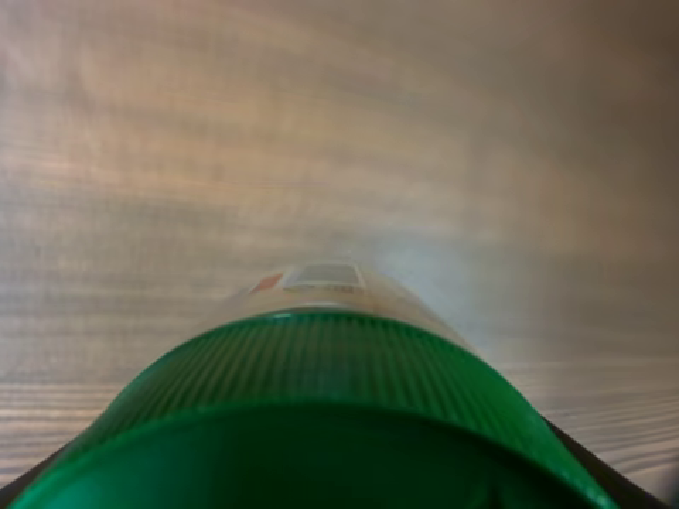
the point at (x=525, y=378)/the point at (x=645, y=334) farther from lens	the point at (x=645, y=334)
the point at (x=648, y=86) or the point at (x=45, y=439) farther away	the point at (x=648, y=86)
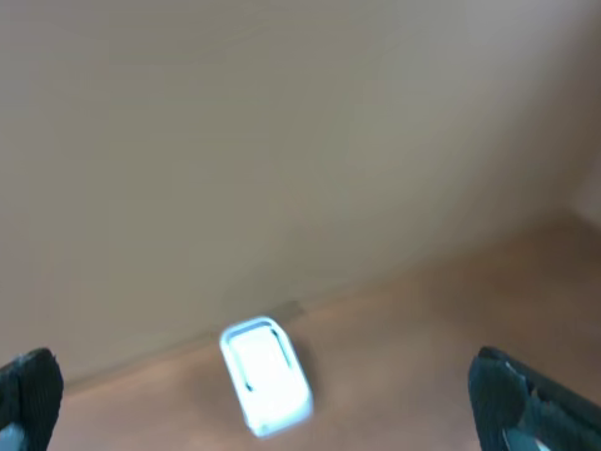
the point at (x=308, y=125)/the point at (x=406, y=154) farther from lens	the point at (x=406, y=154)
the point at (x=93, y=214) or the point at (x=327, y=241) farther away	the point at (x=327, y=241)
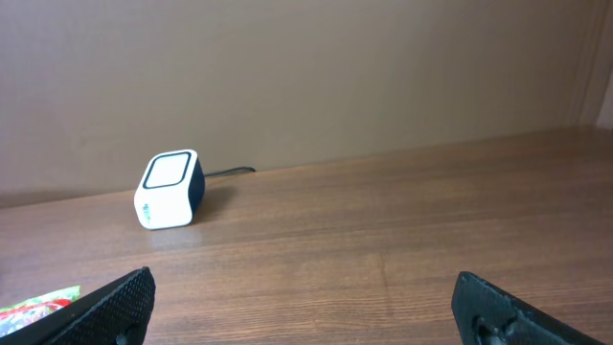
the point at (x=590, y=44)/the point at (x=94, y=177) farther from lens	the point at (x=94, y=177)
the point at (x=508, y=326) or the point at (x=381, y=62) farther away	the point at (x=381, y=62)
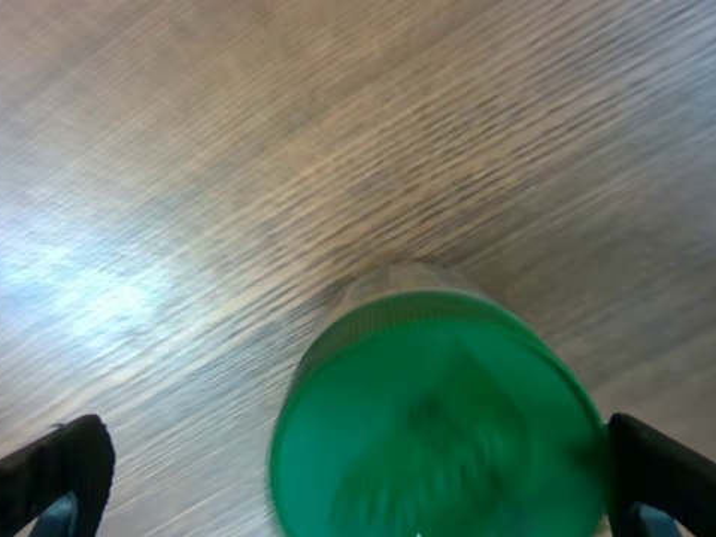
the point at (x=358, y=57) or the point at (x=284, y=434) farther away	the point at (x=358, y=57)
